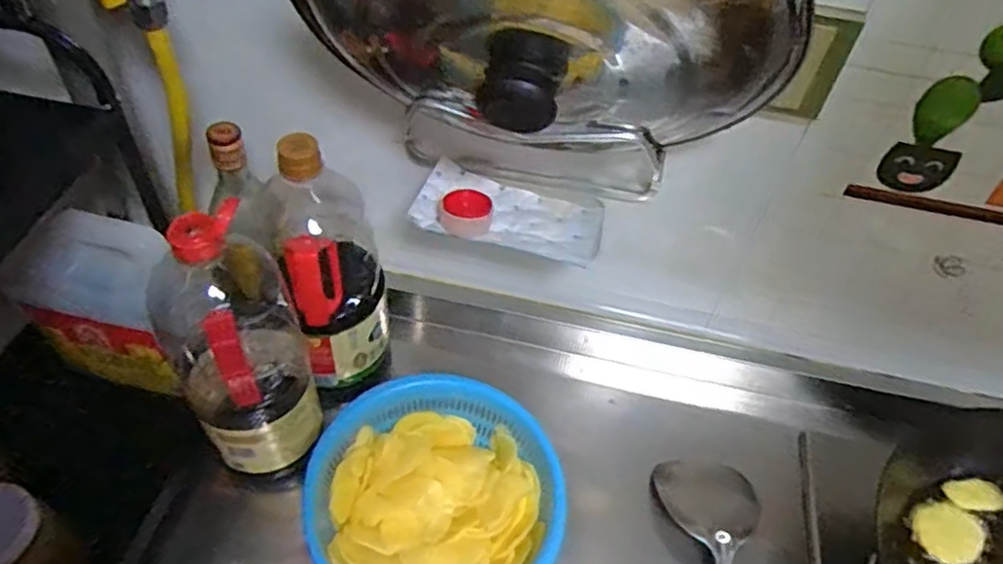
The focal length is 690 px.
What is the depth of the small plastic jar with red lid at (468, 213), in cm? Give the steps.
Edge pixels: (437, 213), (492, 213)
Actual size: about 4.7 cm
Size in the image = 492 - 437 = 55 px
Distance = focal length * actual size / size in the image = 690 * 4.7 / 55 = 59.0 cm
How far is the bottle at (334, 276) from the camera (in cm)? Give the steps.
Edge pixels: (289, 134), (363, 383)
Actual size: about 24.4 cm
Size in the image = sqrt((363 - 289)^2 + (383 - 134)^2) = 260 px
Distance = focal length * actual size / size in the image = 690 * 24.4 / 260 = 64.8 cm
